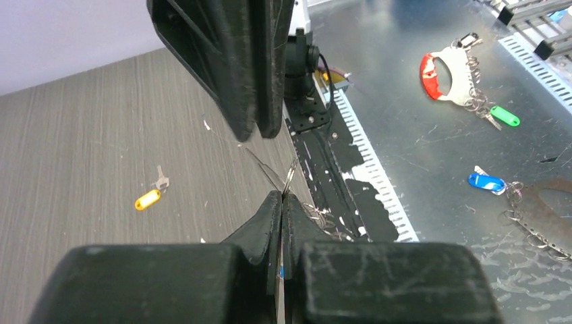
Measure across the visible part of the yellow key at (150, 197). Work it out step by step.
Actual span: about 5.1 cm
Opposite edges: (135, 208), (159, 192)
Span in pixels = sqrt((159 - 135)^2 + (208 - 192)^2) = 29 px
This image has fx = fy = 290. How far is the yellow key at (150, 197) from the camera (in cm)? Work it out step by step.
Depth = focal length * actual span / span in pixels = 290 * 5.1 / 29 = 51.0 cm
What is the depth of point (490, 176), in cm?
45.1
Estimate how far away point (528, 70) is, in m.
0.540
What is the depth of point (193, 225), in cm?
48.7
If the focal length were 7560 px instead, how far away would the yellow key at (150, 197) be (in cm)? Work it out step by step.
Depth = focal length * actual span / span in pixels = 7560 * 5.1 / 29 = 1329.5 cm
